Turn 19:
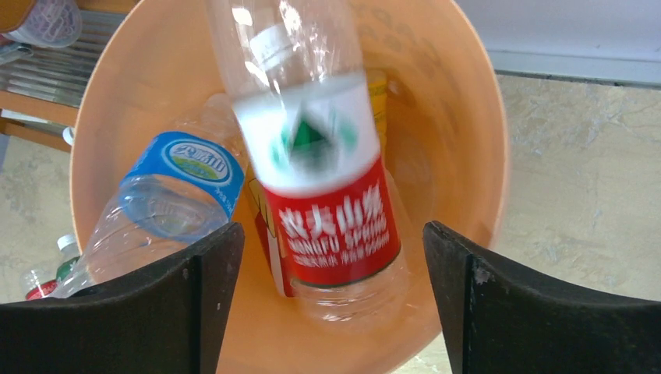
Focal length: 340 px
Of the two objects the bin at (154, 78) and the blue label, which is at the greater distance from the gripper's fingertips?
the bin
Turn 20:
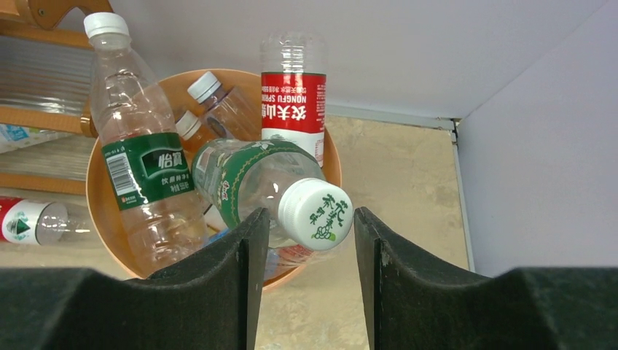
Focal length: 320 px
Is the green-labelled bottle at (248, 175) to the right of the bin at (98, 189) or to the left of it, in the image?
right
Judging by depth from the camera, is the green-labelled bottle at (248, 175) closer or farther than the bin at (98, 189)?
closer
